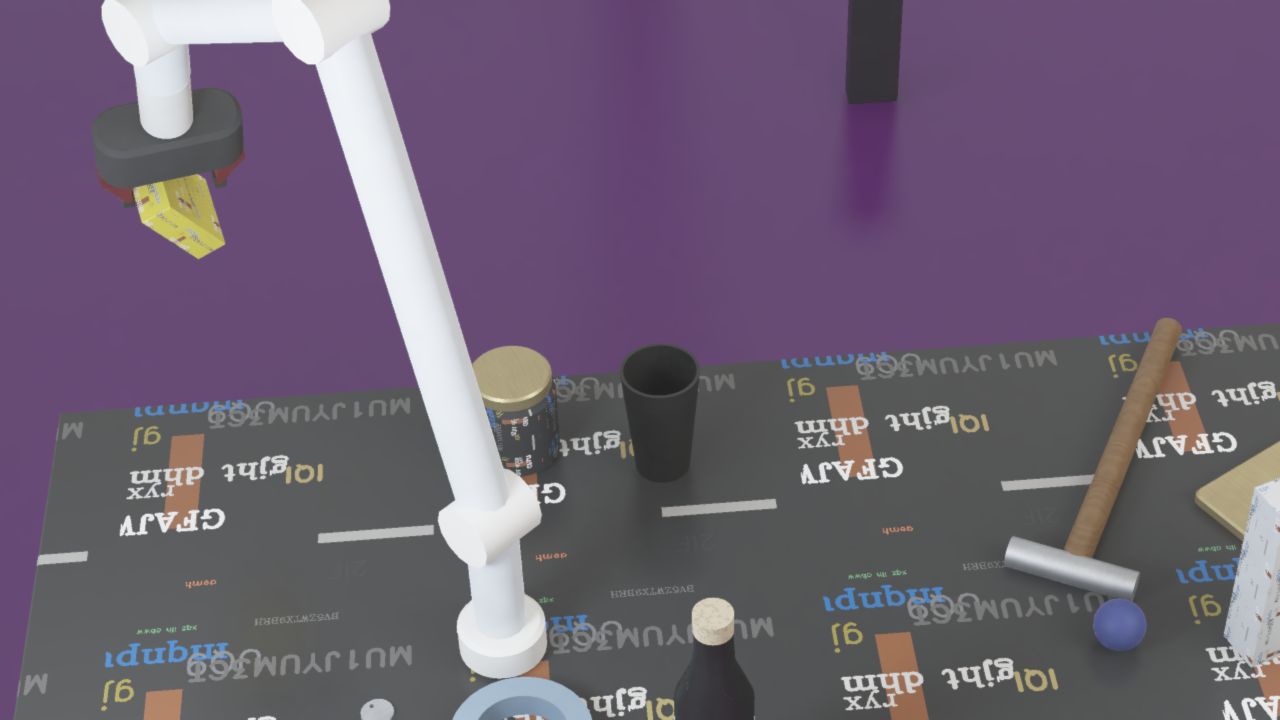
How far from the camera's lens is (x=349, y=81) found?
1.631 meters

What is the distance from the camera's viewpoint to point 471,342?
3.368 m

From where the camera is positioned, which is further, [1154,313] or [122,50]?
[1154,313]

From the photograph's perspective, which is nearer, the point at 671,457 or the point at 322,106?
the point at 671,457

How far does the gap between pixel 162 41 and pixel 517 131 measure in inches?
79.15

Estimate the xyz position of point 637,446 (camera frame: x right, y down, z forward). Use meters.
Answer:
(-0.002, 0.076, 2.075)

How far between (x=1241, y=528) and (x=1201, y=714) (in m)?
0.203

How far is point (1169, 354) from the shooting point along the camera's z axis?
217.1cm

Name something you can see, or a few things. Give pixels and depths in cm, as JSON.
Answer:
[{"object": "cup", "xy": [661, 408], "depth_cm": 202.1}, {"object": "jar", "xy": [520, 407], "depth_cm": 204.6}]

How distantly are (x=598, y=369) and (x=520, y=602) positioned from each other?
142.3 centimetres

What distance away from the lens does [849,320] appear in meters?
3.379

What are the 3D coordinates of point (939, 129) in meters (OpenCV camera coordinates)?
(0.472, -0.363, 3.705)

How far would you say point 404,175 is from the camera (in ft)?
5.513

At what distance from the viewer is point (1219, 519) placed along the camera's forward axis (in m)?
2.036

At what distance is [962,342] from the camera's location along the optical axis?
3337 millimetres

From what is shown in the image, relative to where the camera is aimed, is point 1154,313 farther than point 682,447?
Yes

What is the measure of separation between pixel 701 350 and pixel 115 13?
66.64 inches

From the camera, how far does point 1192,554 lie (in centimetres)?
201.4
